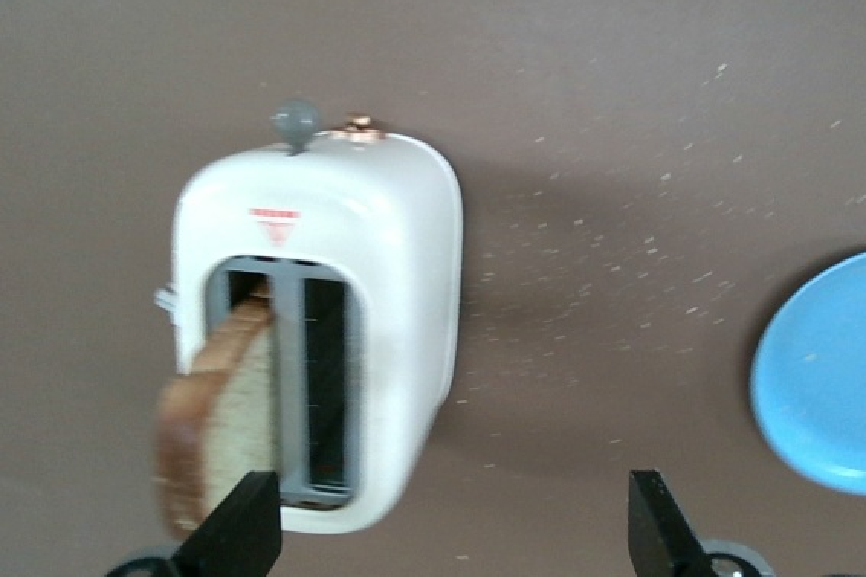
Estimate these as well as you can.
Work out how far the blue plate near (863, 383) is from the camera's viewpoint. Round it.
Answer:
0.45 meters
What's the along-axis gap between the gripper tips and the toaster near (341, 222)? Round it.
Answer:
0.13 meters
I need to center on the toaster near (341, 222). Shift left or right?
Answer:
Left
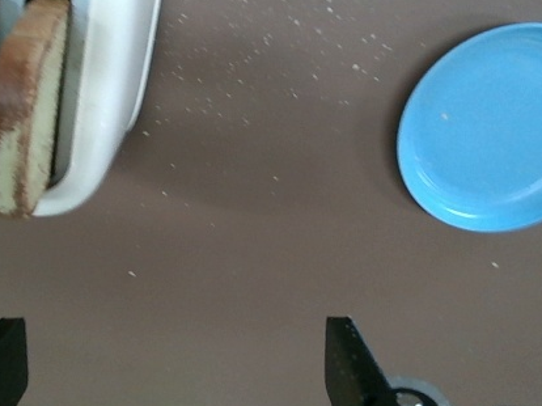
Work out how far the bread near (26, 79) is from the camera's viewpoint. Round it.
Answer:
0.22 meters
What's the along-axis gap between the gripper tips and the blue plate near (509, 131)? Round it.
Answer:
0.31 meters
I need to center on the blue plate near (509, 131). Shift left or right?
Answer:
Right
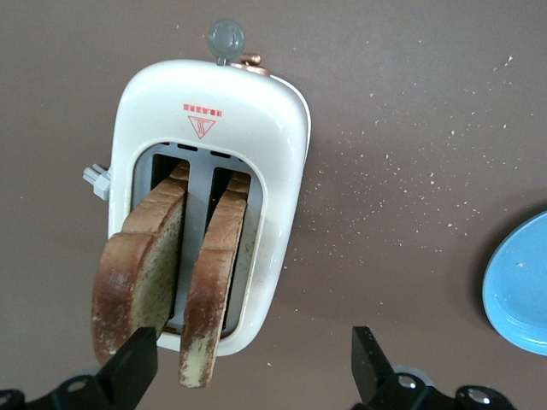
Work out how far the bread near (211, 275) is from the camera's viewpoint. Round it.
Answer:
0.16 meters
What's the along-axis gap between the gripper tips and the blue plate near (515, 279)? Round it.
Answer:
0.22 meters
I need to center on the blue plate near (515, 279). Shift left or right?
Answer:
Right
